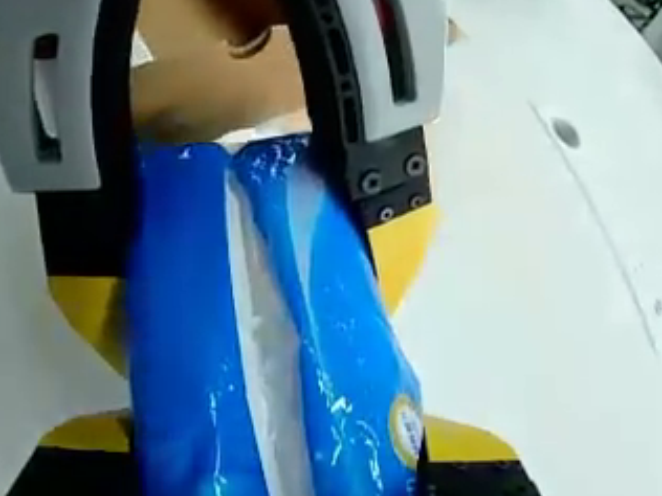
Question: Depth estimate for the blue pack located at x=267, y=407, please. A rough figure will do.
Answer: The camera is 8 centimeters from the blue pack located at x=267, y=407.

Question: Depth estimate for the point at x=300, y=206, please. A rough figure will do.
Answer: The camera is 10 centimeters from the point at x=300, y=206.

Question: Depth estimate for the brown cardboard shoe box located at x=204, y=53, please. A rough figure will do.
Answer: The camera is 21 centimeters from the brown cardboard shoe box located at x=204, y=53.

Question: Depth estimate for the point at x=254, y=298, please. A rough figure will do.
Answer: The camera is 9 centimeters from the point at x=254, y=298.

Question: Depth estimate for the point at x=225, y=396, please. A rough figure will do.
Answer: The camera is 8 centimeters from the point at x=225, y=396.

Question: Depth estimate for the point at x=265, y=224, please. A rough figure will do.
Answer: The camera is 10 centimeters from the point at x=265, y=224.

